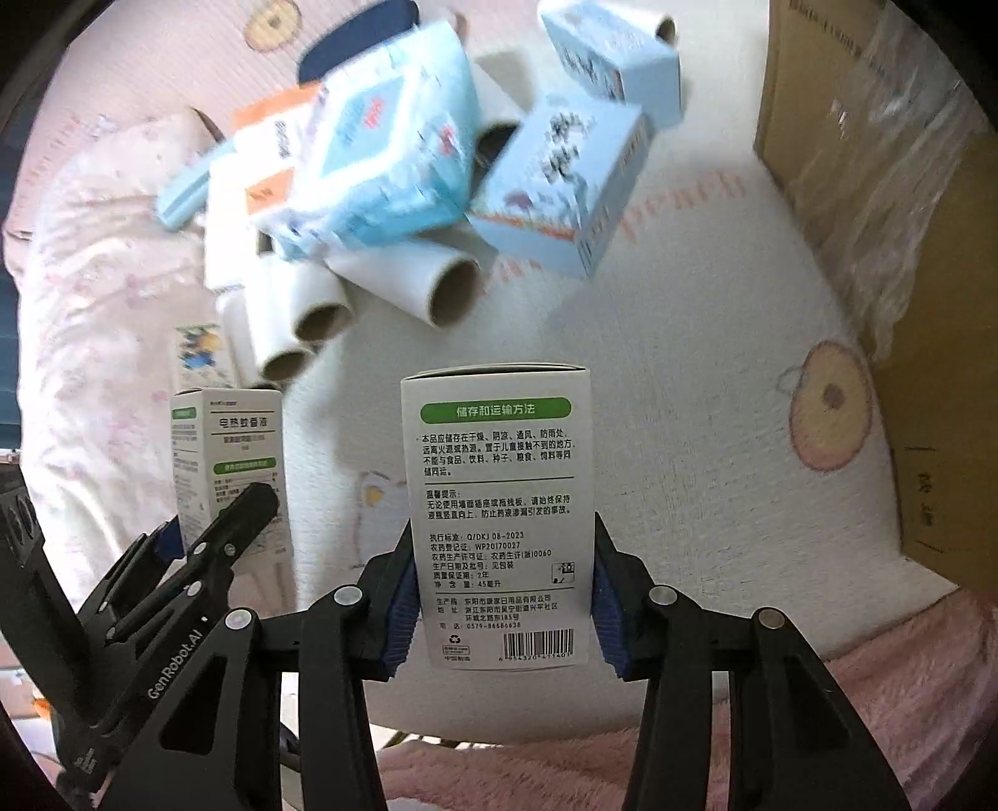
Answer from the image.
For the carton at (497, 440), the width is 0.049 m.
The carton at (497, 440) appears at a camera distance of 0.097 m.
